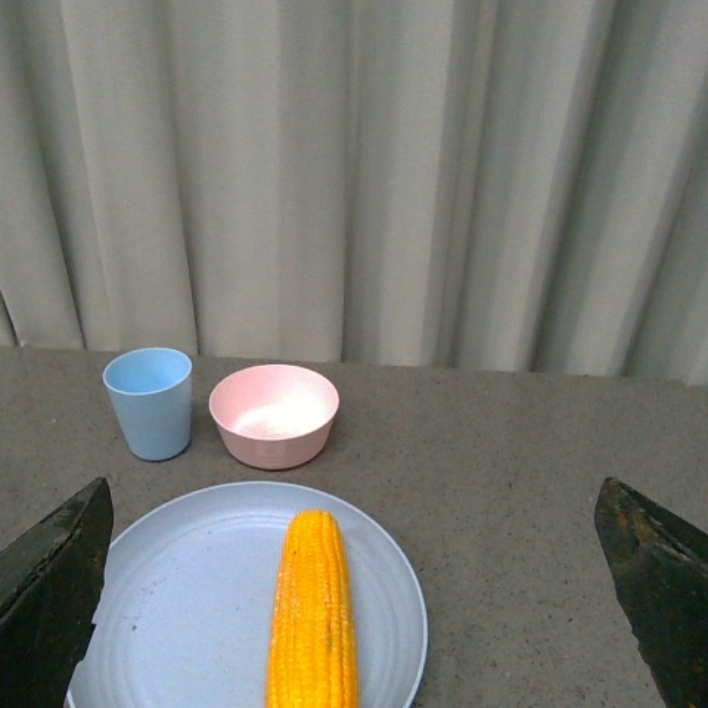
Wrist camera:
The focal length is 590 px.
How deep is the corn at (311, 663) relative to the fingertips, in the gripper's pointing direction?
116 millimeters
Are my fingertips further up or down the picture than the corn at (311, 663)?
up
